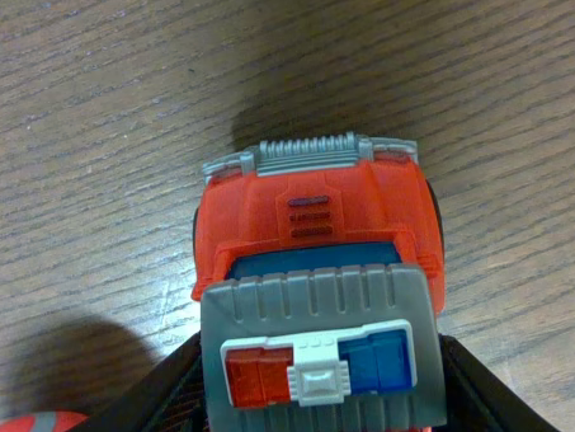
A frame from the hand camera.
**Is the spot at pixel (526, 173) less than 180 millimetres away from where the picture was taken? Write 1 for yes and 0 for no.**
1

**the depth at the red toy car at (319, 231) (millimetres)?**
Estimated at 83 millimetres.

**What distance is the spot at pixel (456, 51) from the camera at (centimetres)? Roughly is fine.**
Somewhere near 12 centimetres.

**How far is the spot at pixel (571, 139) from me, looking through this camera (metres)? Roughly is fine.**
Roughly 0.12 metres from the viewpoint.

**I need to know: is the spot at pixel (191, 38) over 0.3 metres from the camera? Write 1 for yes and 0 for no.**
0

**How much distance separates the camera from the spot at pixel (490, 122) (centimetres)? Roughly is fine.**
Around 12 centimetres.

